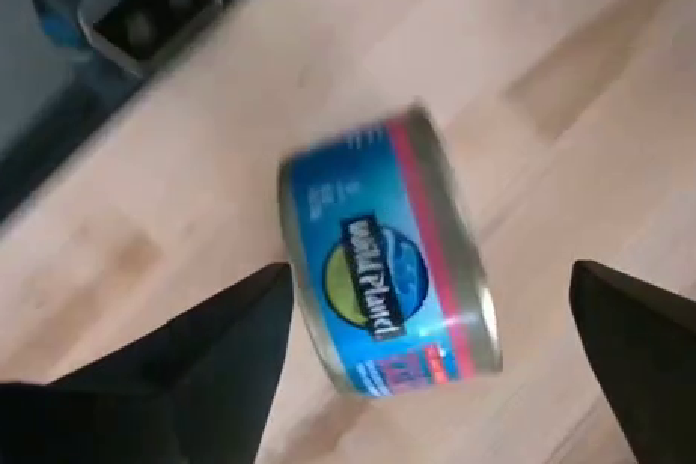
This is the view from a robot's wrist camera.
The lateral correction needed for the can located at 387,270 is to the left.
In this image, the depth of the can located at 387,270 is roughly 115 mm.
